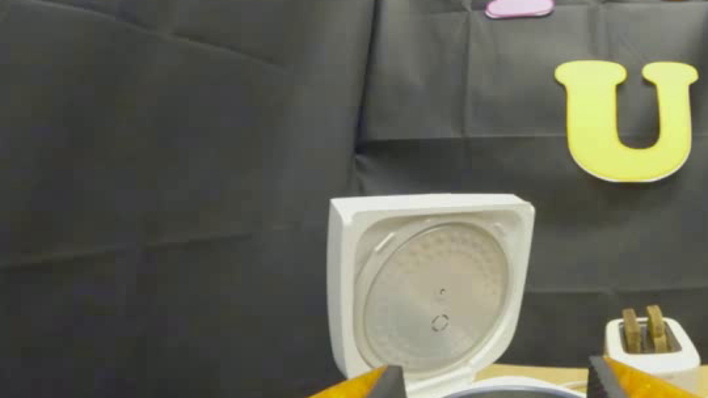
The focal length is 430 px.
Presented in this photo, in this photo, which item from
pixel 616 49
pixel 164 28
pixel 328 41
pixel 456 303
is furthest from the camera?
pixel 328 41

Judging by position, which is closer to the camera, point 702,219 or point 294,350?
point 702,219

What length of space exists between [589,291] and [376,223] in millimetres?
692

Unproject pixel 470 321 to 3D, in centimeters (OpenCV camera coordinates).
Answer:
(13.7, 17.6, 48.9)

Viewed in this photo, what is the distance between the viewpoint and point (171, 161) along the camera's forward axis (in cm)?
73.9

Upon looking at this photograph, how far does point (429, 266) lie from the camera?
17.35 inches

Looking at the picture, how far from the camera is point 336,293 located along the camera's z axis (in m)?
0.411

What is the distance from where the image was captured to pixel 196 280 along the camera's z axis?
2.547 ft

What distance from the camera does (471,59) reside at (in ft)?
3.349

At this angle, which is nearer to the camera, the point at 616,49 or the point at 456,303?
the point at 456,303

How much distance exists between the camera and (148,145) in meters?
0.692

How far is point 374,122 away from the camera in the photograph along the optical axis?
116.8 centimetres

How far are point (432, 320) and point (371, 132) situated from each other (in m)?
0.801

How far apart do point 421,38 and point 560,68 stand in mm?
418

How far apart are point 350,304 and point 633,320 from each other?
495 millimetres

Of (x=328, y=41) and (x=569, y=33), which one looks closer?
(x=569, y=33)

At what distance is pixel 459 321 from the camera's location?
47.9 cm

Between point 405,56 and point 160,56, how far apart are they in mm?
703

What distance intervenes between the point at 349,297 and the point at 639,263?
730 millimetres

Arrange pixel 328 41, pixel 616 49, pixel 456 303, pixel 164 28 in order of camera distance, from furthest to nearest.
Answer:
pixel 328 41 > pixel 616 49 > pixel 164 28 > pixel 456 303

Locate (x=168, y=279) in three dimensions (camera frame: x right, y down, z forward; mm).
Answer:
(-362, 165, 728)

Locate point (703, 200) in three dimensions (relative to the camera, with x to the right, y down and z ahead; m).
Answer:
(0.761, 0.011, 0.688)

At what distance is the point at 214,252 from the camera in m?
0.816
